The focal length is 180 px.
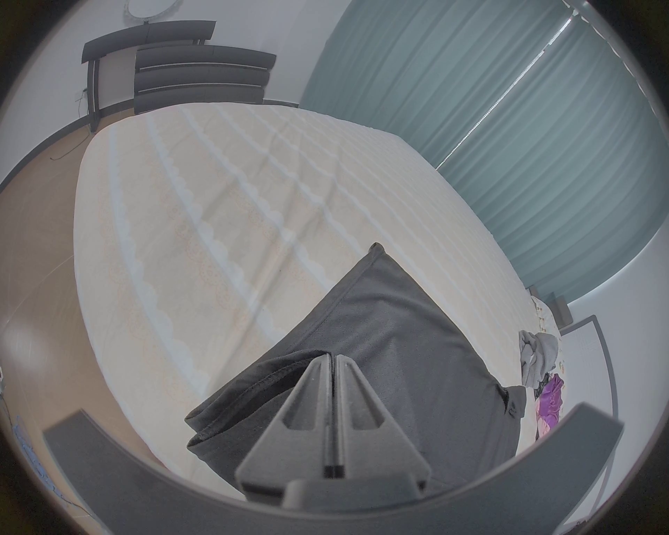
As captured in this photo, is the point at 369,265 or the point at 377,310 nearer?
the point at 377,310

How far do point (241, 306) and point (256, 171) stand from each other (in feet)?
0.65

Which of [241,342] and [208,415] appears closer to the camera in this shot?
[208,415]

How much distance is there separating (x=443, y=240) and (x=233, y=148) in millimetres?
485

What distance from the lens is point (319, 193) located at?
268mm

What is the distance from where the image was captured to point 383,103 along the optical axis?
3.752 feet

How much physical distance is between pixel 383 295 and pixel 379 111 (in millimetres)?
1697

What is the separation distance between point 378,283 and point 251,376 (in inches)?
6.71

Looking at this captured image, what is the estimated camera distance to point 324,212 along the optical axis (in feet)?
0.83

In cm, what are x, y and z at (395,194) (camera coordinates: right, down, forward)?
(14.7, -17.4, 40.0)

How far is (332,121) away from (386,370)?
2.372 ft

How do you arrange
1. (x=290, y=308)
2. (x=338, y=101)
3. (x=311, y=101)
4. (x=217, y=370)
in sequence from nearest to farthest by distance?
(x=217, y=370) → (x=290, y=308) → (x=338, y=101) → (x=311, y=101)

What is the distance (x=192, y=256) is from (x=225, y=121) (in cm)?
32.2

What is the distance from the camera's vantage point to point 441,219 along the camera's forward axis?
482 mm

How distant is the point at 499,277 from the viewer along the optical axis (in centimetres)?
55.5

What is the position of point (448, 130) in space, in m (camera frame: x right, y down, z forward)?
(0.843, -1.006, 0.980)

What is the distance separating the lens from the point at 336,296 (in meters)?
0.19

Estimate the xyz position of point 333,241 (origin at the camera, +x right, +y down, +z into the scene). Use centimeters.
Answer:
(0.0, -3.4, 23.3)

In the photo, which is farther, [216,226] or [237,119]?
[237,119]

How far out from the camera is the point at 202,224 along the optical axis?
161mm

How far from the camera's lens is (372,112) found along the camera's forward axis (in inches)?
48.59

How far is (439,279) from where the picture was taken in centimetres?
31.1

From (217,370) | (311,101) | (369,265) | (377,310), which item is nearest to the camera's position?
(217,370)
